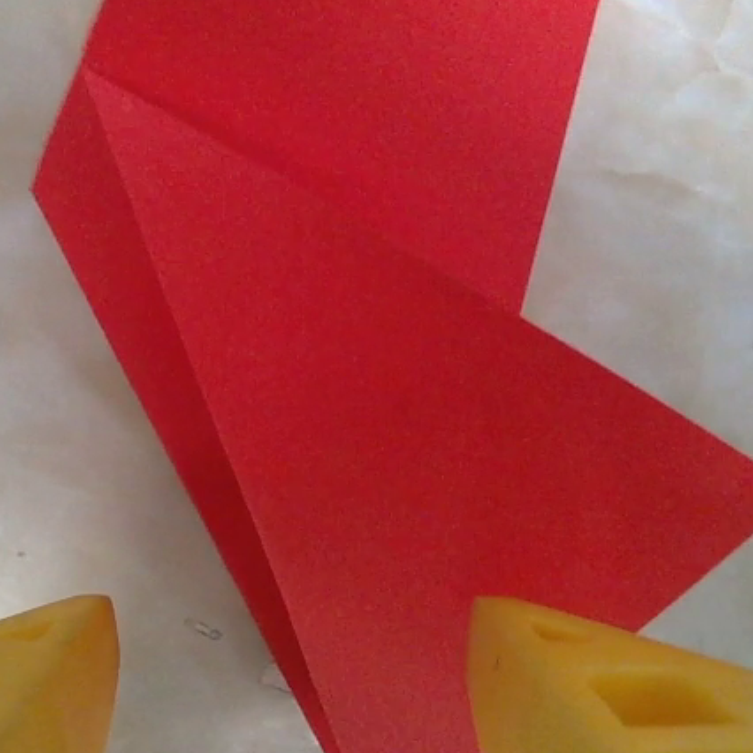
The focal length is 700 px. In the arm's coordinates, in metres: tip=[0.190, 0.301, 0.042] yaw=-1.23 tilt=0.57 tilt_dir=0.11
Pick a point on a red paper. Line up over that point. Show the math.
Red paper: at (212, 128)
Going straight down, the gripper lands at: (268, 584)
Offset right in the picture ≈ -0.010 m
Offset up in the picture ≈ 0.085 m
Picture right, in the arm's axes = (cos(yaw), sin(yaw)) = (cos(-1.23), sin(-1.23)) = (0.334, -0.942)
Picture up, in the arm's axes = (-sin(yaw), cos(yaw)) = (0.942, 0.334)
Move = offset right · picture right + offset up · picture up = -0.010 · (0.334, -0.942) + 0.085 · (0.942, 0.334) = (0.077, 0.038) m
Goal = tip + move = (0.190, 0.301) + (0.077, 0.038) = (0.267, 0.339) m
Distance to move = √(0.077² + 0.038²) = 0.086 m
Lined up before moving (within 0.02 m)? 0.086 ≥ 0.02, so no
